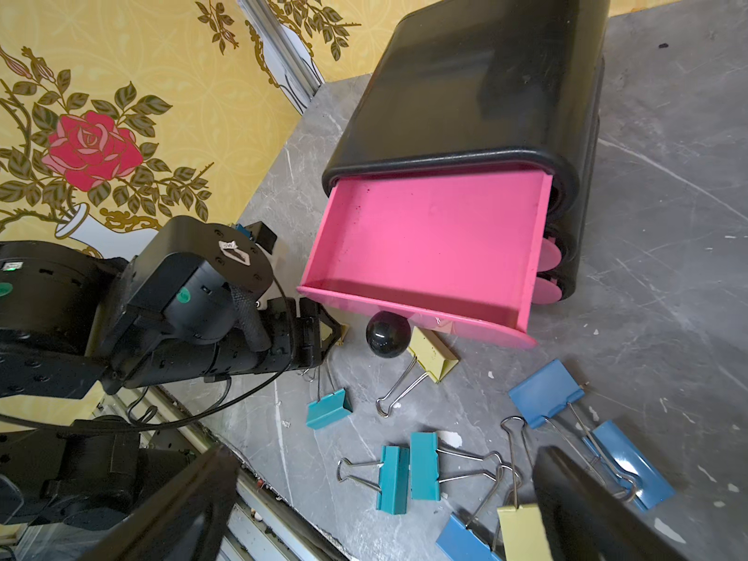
how far do I still have to push forward to be even with the yellow clip seen at (435, 357)
In cm, please. Tell me briefly. 18.9 cm ahead.
Determine how far the end effector tips are from the blue clip seen at (541, 396). In cm, please. Tell me briefly. Roughly 22.1 cm.
Does reaching the yellow clip seen at (435, 357) mean moving the hand left or right? Tell me briefly. Hmm, right.
